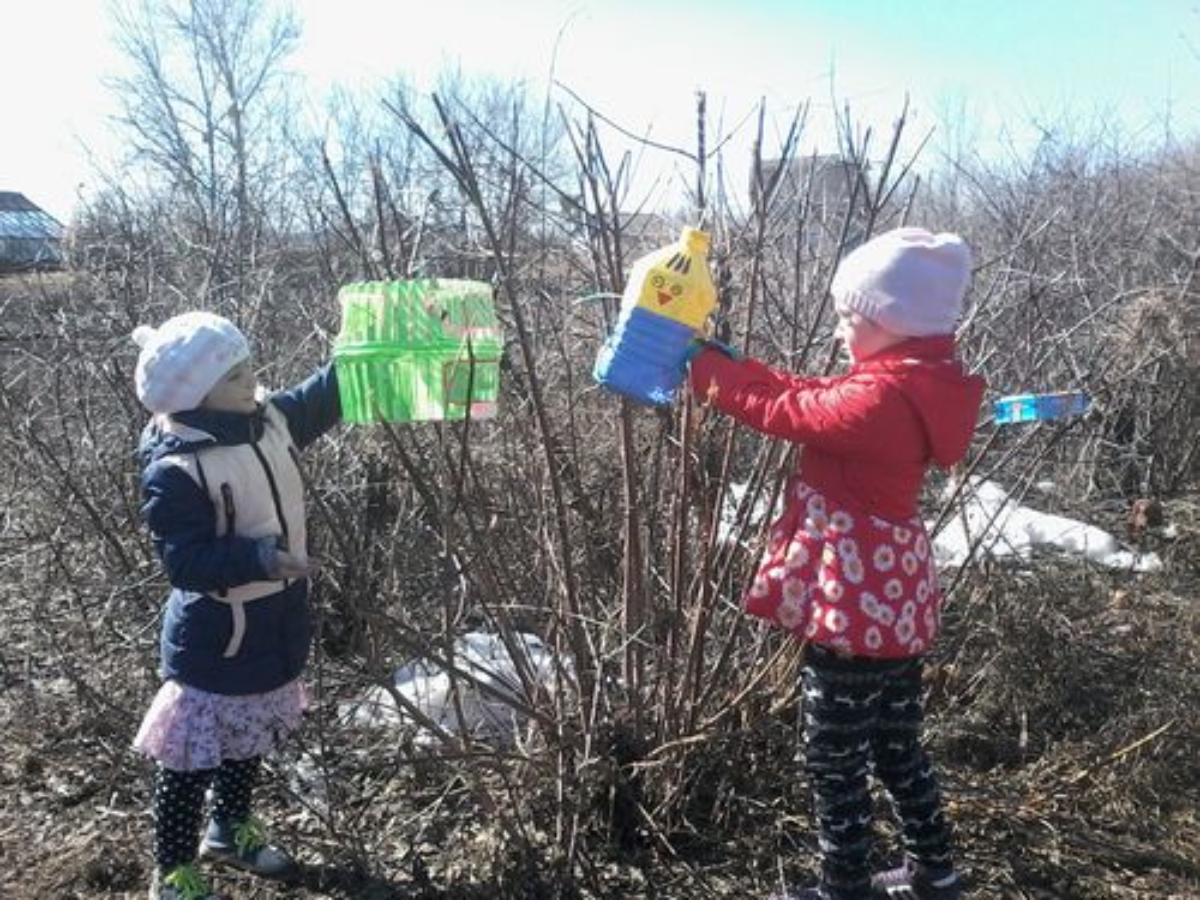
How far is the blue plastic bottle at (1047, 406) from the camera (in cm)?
234.6
